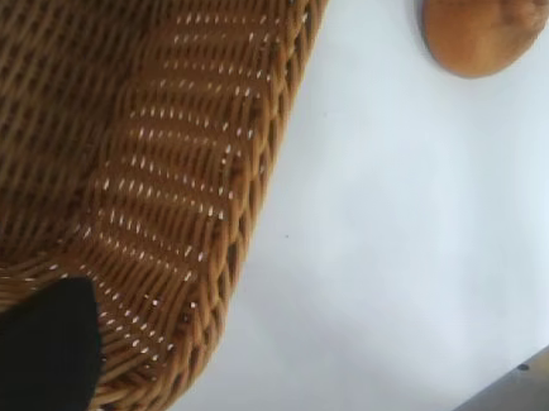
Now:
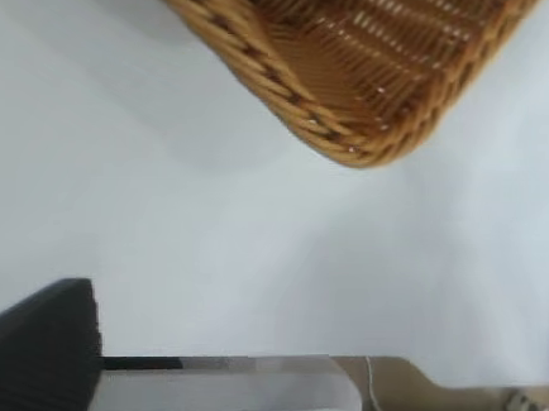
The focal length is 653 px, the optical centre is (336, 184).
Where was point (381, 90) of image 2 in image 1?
[155, 303]
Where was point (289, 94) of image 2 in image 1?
hidden
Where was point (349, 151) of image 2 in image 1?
[134, 410]
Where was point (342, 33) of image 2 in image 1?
[102, 237]
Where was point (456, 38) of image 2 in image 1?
[211, 218]
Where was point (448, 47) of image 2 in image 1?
[206, 231]
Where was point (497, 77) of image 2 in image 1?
[302, 167]
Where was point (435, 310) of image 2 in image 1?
[342, 403]
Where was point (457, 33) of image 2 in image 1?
[211, 212]
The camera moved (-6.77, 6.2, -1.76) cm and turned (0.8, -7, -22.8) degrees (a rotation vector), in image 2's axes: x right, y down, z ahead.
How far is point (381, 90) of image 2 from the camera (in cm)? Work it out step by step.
Match in image 1: (155, 303)
Lens distortion: small
With the camera's turn undone = (155, 303) rotated by (-0.8, 7, 22.8) degrees = (204, 247)
Shift in x = 204 - 381 = -177 px
Pixels from centre = 204 - 336 = -132 px
Depth = (focal length · move right - pixels from centre · move ahead) / shift = (653 · (-6.77) - (-132) · (-1.76)) / (-177) = (-4420.81 - 232.32) / (-177) = -4653.13 / (-177) = 26.3 cm
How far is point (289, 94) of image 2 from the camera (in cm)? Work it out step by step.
Match in image 1: hidden, so can't triangulate
Depth by eye ≈ 22.1 cm
